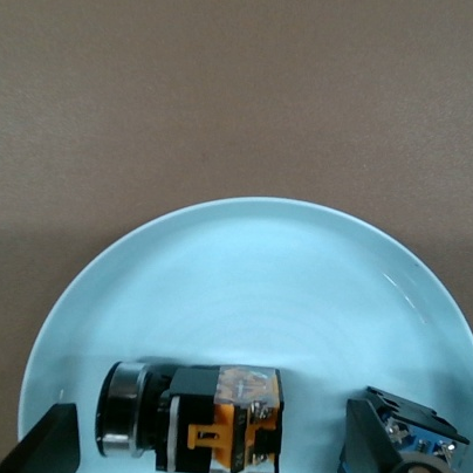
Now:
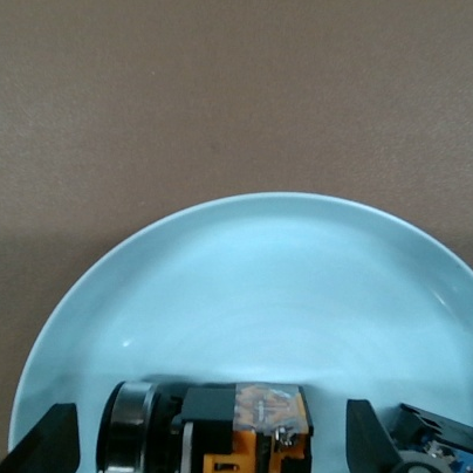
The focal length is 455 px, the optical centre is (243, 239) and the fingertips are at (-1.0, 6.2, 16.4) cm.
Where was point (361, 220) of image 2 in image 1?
[334, 223]
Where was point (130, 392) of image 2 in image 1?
[125, 371]
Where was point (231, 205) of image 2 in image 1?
[217, 207]
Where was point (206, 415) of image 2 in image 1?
[191, 390]
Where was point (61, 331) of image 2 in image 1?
[64, 319]
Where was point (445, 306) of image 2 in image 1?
[408, 301]
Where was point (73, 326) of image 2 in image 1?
[75, 314]
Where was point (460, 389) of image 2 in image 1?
[420, 374]
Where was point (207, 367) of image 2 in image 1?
[195, 350]
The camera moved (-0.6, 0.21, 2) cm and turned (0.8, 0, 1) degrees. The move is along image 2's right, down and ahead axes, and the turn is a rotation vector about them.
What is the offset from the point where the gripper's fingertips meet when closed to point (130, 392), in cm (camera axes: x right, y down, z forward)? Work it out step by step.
In image 1: (125, 371)
Lens distortion: small
Without the rotation = (125, 371) rotated by (-0.8, 0, -1) degrees = (127, 380)
Parallax in y = 380 - 392 = -12 px
Pixels from centre = 380 - 239 = 141 px
Depth = (focal length · move down - pixels from centre · move ahead) / parallax = (455 · 0.21 - 141 · 2) / (-12) = (95.55 - 282) / (-12) = -186.45 / (-12) = 15.5 cm
Right of the camera = (x - centre x) · depth / focal length = (130 - 243) · 15.5 / 455 = -3.8 cm
Down from the camera = (y - centre y) · depth / focal length = (392 - 239) · 15.5 / 455 = 5.2 cm
From the fingertips = (right, down, depth) - fingertips = (-3.8, 5.2, 15.5) - (-1.0, 6.2, 16.4) = (-2.8, -1.0, -0.9) cm
Between the fingers? maybe
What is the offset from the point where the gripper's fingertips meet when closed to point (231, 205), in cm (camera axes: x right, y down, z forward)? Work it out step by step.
In image 1: (217, 207)
Lens distortion: small
Without the rotation = (217, 207) rotated by (-0.8, 0, -1) degrees = (217, 214)
Parallax in x = 217 - 231 = -14 px
Pixels from centre = 217 - 243 = -26 px
Depth = (focal length · move right - pixels from centre · move ahead) / parallax = (455 · (-0.6) - (-26) · 2) / (-14) = (-273 - (-52)) / (-14) = -221 / (-14) = 15.8 cm
Right of the camera = (x - centre x) · depth / focal length = (231 - 243) · 15.8 / 455 = -0.4 cm
Down from the camera = (y - centre y) · depth / focal length = (205 - 239) · 15.8 / 455 = -1.2 cm
From the fingertips = (right, down, depth) - fingertips = (-0.4, -1.2, 15.8) - (-1.0, 6.2, 16.4) = (0.6, -7.4, -0.6) cm
Between the fingers? no
